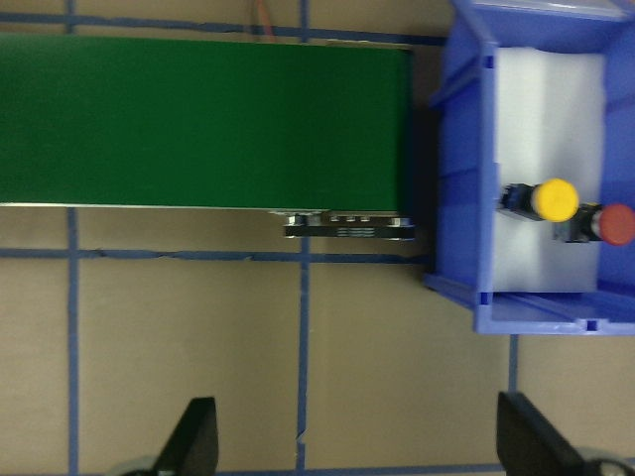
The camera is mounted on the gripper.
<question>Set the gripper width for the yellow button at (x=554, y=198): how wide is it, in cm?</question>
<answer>3.9</answer>
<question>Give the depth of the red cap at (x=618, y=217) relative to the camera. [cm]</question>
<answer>42.0</answer>
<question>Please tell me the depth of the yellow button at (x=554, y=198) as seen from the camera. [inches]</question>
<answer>16.1</answer>
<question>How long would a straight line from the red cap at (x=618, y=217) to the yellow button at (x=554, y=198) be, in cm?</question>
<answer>6.8</answer>
